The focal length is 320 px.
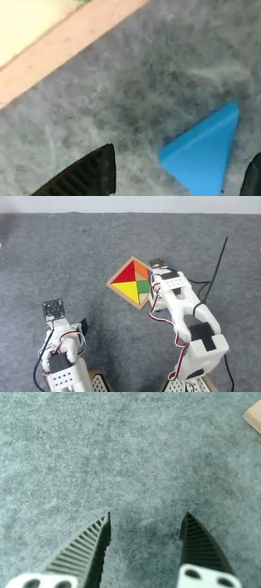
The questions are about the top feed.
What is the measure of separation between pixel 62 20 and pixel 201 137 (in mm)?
64

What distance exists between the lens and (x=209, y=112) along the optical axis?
123 mm

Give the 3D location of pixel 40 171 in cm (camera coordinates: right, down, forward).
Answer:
(-3.8, 3.1, 13.6)

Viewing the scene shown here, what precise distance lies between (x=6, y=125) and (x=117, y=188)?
5.3cm

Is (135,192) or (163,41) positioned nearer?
(163,41)

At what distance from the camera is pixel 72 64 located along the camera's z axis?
0.115m

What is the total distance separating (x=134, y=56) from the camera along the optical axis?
4.42 inches

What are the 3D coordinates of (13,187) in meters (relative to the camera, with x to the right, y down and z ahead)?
(-0.051, 0.039, 0.141)

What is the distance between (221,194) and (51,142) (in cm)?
7.5

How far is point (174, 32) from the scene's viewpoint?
10.8 centimetres

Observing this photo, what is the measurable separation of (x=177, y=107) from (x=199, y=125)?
0.42 inches

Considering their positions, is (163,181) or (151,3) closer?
(151,3)

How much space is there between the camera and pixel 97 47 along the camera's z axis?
11.2 cm

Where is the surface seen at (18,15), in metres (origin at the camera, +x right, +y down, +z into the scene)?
(-0.037, -0.027, 0.107)

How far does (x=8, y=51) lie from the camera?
112 mm

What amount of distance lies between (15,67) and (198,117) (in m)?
0.069

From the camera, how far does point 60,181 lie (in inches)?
4.07

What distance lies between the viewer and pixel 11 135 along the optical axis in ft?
0.427

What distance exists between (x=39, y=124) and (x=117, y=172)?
0.123 ft

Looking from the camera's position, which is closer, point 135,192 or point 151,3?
point 151,3

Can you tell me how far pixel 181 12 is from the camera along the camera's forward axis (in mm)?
106
